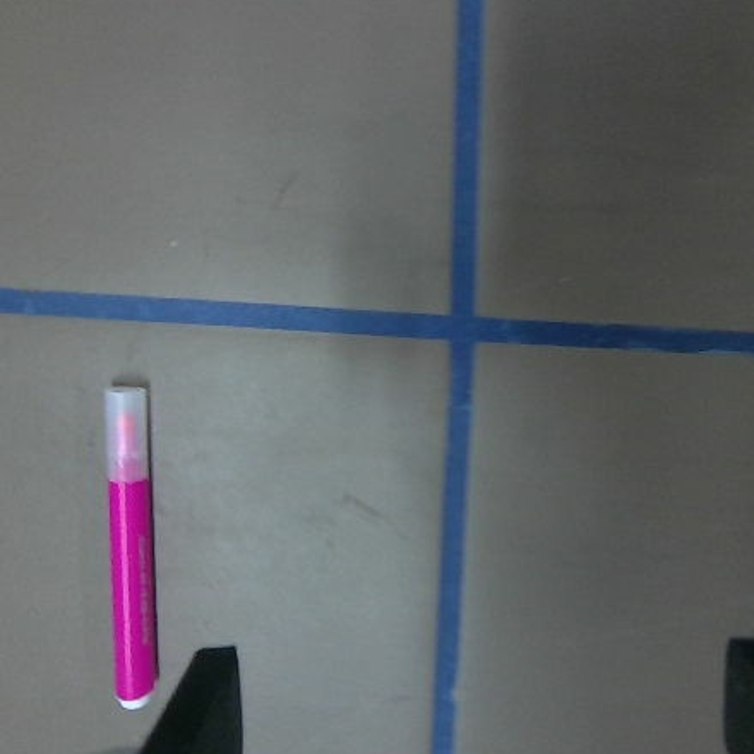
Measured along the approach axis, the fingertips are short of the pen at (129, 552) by 5.5 inches.
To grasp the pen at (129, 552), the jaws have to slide left.
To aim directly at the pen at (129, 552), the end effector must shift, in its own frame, down.
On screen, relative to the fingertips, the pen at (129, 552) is higher.
